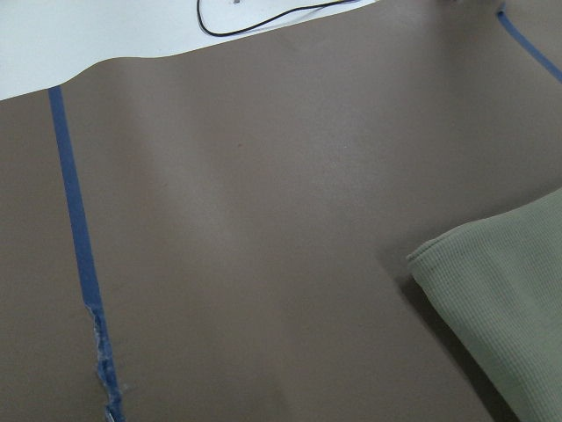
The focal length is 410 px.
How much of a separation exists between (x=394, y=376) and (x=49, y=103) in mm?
323

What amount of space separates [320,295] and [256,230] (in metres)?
0.06

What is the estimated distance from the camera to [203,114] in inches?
12.67

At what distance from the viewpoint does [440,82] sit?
0.34 meters

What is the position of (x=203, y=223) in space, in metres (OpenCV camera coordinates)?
(-0.052, 0.007, 0.272)

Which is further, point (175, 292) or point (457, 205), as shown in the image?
point (457, 205)

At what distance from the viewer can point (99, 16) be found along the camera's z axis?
560mm

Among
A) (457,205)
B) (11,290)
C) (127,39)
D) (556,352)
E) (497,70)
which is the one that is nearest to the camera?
(556,352)

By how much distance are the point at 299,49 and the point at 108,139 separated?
0.18 m

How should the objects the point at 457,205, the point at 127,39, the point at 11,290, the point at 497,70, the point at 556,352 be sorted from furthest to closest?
1. the point at 127,39
2. the point at 497,70
3. the point at 457,205
4. the point at 11,290
5. the point at 556,352

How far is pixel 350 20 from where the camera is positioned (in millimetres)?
384

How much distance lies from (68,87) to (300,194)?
21.8cm

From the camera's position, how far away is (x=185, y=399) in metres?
0.22

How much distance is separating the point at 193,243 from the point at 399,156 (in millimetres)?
160

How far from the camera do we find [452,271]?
0.25 m

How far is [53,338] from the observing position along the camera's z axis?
0.23m

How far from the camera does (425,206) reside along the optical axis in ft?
0.92

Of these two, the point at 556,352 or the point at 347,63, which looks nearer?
the point at 556,352

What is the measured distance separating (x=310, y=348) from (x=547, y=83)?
0.30m

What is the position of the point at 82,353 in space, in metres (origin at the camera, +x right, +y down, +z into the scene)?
(-0.112, 0.079, 0.229)

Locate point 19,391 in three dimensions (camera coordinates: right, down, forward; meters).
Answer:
(-0.141, 0.096, 0.218)

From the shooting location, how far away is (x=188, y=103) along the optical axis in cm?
32.8

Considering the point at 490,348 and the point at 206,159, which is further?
the point at 206,159
